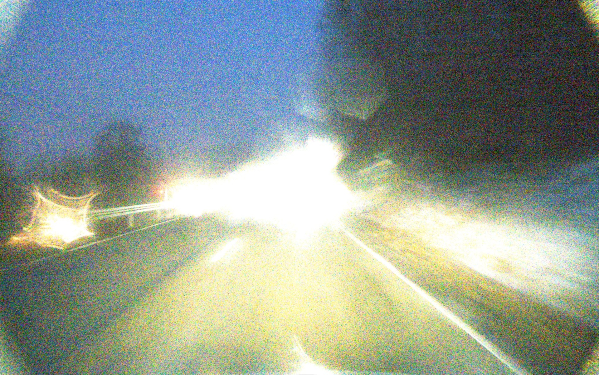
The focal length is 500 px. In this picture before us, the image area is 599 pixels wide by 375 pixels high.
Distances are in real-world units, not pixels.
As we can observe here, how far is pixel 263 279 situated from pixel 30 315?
11.4ft

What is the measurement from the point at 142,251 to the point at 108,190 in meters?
54.2

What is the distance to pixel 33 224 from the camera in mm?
11615

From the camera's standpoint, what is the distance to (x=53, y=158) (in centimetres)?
3969

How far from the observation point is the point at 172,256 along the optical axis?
10994mm

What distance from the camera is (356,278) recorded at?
28.3 ft

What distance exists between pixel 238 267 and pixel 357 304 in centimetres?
331

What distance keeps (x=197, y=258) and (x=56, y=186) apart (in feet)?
110

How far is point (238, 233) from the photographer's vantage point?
635 inches

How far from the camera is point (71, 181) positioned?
4104 centimetres

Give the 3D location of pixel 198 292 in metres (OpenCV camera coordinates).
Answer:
(-1.53, 1.49, 7.33)

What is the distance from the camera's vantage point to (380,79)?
39440mm

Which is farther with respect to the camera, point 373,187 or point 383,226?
point 373,187

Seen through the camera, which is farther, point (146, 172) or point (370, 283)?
point (146, 172)

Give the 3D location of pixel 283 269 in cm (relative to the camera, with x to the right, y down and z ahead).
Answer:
(-38, 148, 926)

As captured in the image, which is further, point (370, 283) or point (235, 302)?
point (370, 283)

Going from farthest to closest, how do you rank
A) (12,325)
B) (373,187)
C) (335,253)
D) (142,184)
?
1. (142,184)
2. (373,187)
3. (335,253)
4. (12,325)

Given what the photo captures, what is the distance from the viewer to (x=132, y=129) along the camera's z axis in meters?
65.4

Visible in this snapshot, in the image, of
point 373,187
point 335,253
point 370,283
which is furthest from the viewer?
point 373,187

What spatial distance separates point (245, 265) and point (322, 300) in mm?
3077

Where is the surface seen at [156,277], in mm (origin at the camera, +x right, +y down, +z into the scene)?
(-2494, 1495, 8509)

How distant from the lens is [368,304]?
676cm

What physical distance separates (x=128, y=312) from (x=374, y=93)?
93.6 feet
